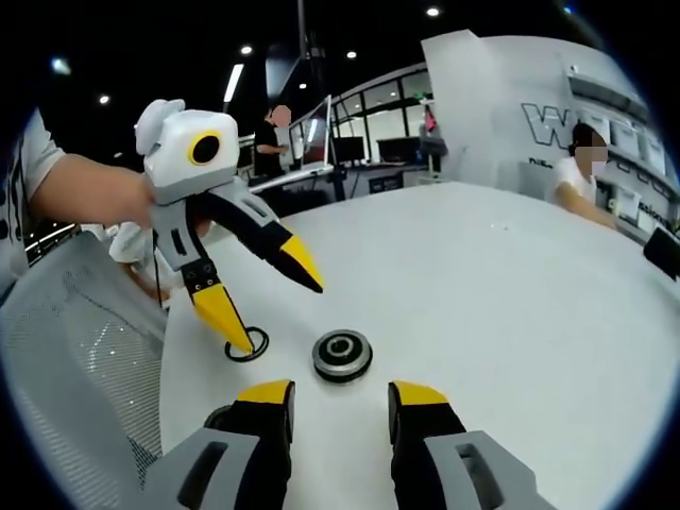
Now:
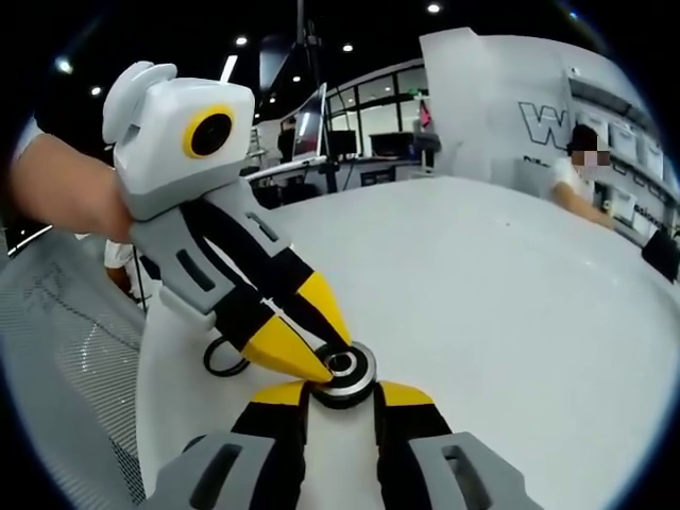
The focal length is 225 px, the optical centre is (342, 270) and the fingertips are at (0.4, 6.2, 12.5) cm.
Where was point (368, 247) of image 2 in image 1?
[371, 250]
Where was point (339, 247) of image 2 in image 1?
[345, 250]
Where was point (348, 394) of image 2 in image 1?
[345, 370]
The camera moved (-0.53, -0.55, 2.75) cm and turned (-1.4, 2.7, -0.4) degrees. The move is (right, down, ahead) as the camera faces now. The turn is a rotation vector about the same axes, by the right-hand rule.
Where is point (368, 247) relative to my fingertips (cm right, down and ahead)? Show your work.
Same point in image 1: (371, 250)
Lens distortion: small
Corrected for the turn = (371, 250) rotated by (1.4, -2.7, 0.4) degrees = (360, 245)
Shift in x = 360 − 368 = -8 px, too small to triangulate
Depth by eye ≈ 28.6 cm
Right of the camera = (x − centre x) × depth ÷ focal length = (368 − 342) × 28.6 ÷ 225 = 3.3 cm
Down from the camera = (y − centre y) × depth ÷ focal length = (247 − 270) × 28.6 ÷ 225 = -2.9 cm
Offset = (right, down, depth) − fingertips = (3.3, -2.9, 28.6) − (0.4, 6.2, 12.5) = (2.9, -9.1, 16.1) cm
If I closed now, would that point be between the fingertips? no
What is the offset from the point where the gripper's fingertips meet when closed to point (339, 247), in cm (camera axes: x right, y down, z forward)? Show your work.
Same point in image 1: (345, 250)
Lens distortion: small
Corrected for the turn = (345, 250) rotated by (1.4, -2.7, 0.4) degrees = (335, 244)
Shift in x = 335 − 339 = -4 px, too small to triangulate
Depth by eye ≈ 29.5 cm
Right of the camera = (x − centre x) × depth ÷ focal length = (339 − 342) × 29.5 ÷ 225 = -0.4 cm
Down from the camera = (y − centre y) × depth ÷ focal length = (247 − 270) × 29.5 ÷ 225 = -3.0 cm
Offset = (right, down, depth) − fingertips = (-0.4, -3.0, 29.5) − (0.4, 6.2, 12.5) = (-0.8, -9.2, 17.0) cm
If I closed now, would that point be between the fingertips? no
